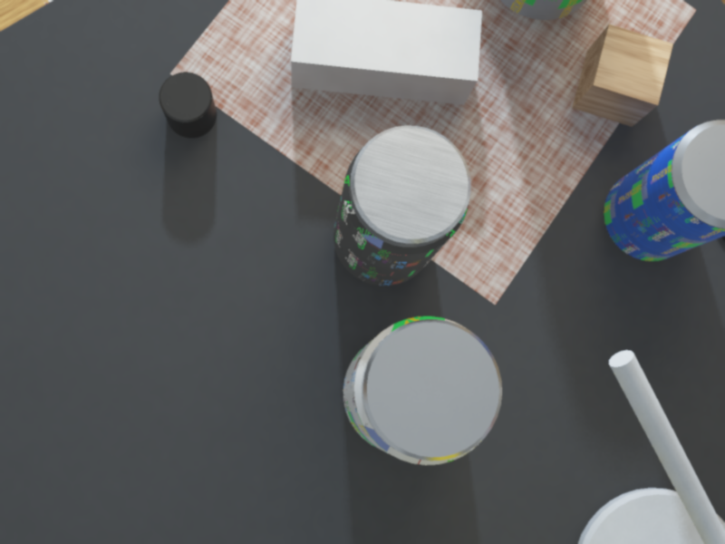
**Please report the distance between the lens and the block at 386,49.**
The block at 386,49 lies at roughly 0.580 m from the camera.

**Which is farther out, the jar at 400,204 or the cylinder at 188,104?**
Of the jar at 400,204 and the cylinder at 188,104, the one farther from the camera is the cylinder.

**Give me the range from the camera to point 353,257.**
The z-distance from the camera to point 353,257 is 0.540 m.

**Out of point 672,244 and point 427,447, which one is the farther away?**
Given point 672,244 and point 427,447, the farther one from the lens is point 672,244.

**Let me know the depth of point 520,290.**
Point 520,290 is at a depth of 0.611 m.

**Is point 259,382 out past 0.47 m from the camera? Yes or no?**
yes

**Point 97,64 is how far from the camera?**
From the lens, point 97,64 is about 0.612 m away.

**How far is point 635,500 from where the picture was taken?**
Point 635,500 appears at a camera distance of 0.581 m.

